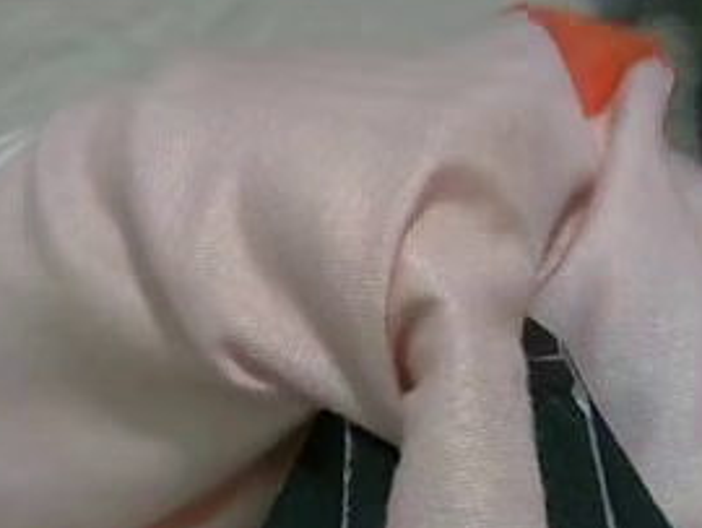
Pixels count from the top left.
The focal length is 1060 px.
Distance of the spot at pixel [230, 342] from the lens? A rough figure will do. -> 9 centimeters.
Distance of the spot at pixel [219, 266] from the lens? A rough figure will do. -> 9 centimeters.
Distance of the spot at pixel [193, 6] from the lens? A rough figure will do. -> 88 centimeters.
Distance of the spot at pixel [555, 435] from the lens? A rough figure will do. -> 8 centimeters.
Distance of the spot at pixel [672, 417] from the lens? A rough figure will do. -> 10 centimeters.
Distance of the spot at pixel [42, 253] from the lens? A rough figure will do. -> 11 centimeters.
